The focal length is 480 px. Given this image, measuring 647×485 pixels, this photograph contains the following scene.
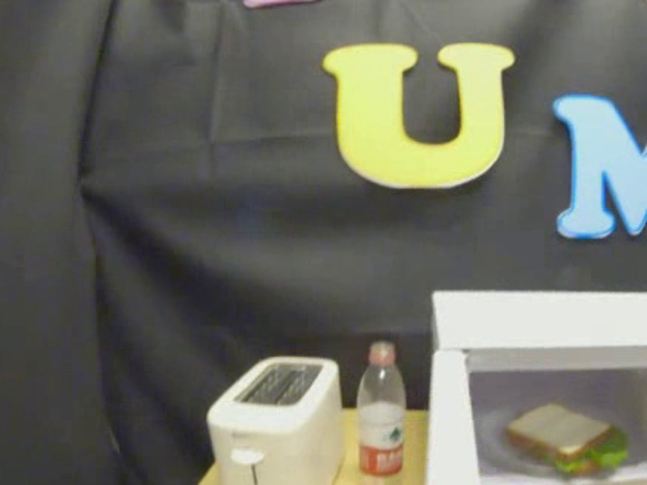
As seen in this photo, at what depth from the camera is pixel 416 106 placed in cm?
82.8

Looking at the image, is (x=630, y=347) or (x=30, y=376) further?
(x=30, y=376)

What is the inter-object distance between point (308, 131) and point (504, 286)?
477 mm

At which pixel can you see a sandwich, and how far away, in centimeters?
(563, 437), 52.8 centimeters

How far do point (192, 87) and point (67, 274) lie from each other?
46.0cm

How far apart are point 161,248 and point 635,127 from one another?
94.5cm

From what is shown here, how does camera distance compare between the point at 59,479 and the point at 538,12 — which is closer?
the point at 59,479

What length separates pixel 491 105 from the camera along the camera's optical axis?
0.802 metres

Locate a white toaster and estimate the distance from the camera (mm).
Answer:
[276,440], 481 mm

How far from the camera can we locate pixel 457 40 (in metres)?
0.823

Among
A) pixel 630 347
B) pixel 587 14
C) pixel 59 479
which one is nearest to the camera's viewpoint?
pixel 630 347

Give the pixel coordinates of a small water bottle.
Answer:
[380,417]

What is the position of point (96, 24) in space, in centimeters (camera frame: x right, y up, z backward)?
(-49.7, 55.8, -83.5)

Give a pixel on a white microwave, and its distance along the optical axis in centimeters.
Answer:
(600, 336), 45.2 centimeters

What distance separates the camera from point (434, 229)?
0.815 metres

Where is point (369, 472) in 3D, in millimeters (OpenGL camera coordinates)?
(57, -355, -571)

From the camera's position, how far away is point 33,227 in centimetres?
70.5

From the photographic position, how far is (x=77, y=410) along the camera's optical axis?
0.732 meters

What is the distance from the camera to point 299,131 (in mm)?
842

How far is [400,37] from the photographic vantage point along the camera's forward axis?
33.06 inches

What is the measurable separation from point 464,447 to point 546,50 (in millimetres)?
860
